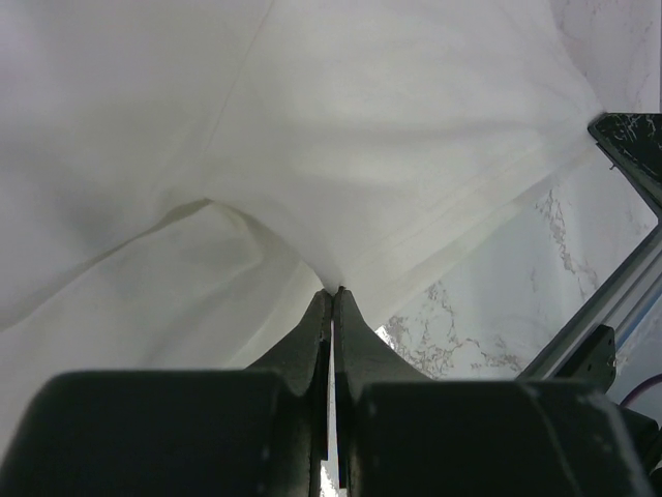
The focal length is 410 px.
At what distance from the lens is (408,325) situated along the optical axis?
226mm

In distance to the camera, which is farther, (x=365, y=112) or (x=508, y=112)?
(x=508, y=112)

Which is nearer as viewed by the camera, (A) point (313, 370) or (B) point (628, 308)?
(A) point (313, 370)

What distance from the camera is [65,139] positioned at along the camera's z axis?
0.428 feet

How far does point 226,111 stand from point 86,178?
55 millimetres

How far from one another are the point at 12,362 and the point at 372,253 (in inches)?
5.72

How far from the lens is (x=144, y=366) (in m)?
0.153

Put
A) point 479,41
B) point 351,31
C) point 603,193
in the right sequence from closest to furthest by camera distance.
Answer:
point 351,31 < point 479,41 < point 603,193

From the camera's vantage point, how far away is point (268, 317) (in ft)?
0.578

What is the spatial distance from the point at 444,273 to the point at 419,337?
0.039 meters

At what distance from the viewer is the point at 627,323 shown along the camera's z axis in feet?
1.367

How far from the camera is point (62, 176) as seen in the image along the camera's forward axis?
0.438 feet

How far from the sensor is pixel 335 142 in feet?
0.605

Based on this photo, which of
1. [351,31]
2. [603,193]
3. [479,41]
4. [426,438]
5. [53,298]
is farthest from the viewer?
[603,193]

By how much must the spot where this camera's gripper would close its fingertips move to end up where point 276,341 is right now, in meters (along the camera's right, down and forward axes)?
(-0.025, 0.022, 0.030)

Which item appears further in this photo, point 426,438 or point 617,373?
point 617,373

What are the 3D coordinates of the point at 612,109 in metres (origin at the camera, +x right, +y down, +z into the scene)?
(0.224, -0.114, 0.324)

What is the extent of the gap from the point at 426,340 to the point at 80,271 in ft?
0.587

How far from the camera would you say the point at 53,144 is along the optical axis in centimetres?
12.9

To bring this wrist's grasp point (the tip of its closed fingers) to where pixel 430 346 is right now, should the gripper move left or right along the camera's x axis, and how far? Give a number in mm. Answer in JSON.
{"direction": "right", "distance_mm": 58}

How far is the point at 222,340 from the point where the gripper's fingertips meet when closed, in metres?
0.053

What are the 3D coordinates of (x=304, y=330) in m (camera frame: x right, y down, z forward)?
(-0.008, 0.020, 0.102)

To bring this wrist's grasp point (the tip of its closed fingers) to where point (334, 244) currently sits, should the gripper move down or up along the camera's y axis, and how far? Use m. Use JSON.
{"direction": "up", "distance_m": 0.021}

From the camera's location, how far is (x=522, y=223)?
276 mm

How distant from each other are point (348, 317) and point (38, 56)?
119 millimetres

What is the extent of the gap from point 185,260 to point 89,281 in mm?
33

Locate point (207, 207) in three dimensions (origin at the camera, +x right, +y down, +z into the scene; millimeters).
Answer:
(-51, -17, 160)
